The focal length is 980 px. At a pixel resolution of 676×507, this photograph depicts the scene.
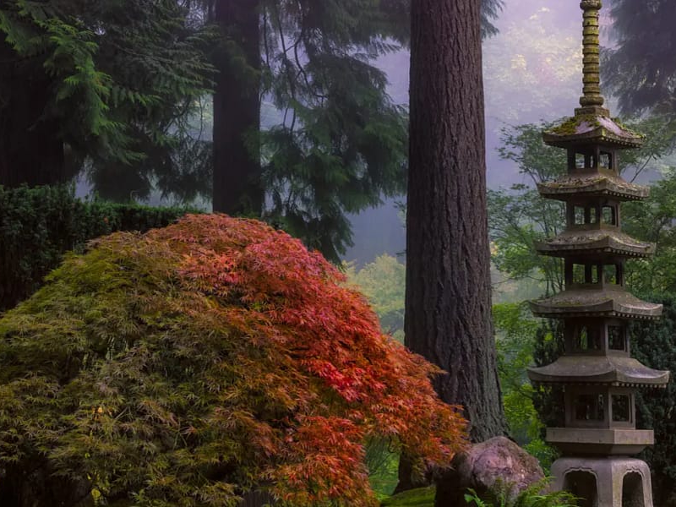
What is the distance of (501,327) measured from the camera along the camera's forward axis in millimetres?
14677

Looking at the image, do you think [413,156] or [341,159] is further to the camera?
[341,159]

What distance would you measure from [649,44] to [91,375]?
16613mm

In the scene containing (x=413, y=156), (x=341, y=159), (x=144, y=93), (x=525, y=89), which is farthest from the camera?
(x=525, y=89)

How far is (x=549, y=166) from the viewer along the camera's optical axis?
14.8 metres

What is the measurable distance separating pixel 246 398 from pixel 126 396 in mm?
629

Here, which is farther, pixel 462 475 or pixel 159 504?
pixel 462 475

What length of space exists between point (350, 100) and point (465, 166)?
562 cm

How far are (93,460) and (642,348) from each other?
5863 millimetres

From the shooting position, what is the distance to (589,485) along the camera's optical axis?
27.5ft

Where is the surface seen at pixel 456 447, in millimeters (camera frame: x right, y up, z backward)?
(785, -1282, -6459)

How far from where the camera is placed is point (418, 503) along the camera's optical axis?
756cm

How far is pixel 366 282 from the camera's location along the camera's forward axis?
1291 inches

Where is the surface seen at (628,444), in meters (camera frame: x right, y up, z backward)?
(2.31, -1.52, -7.74)

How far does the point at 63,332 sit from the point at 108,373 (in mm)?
477

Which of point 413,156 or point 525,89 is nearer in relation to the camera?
point 413,156

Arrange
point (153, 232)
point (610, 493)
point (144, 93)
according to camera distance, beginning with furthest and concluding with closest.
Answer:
point (144, 93) > point (610, 493) > point (153, 232)

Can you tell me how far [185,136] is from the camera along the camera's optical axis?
15707mm

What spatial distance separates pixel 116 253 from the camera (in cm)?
586

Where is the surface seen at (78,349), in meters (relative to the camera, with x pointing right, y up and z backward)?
(-1.43, -0.53, -5.44)

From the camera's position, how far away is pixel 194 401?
5271 millimetres

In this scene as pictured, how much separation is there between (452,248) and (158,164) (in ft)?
22.7

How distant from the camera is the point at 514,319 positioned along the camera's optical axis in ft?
47.0
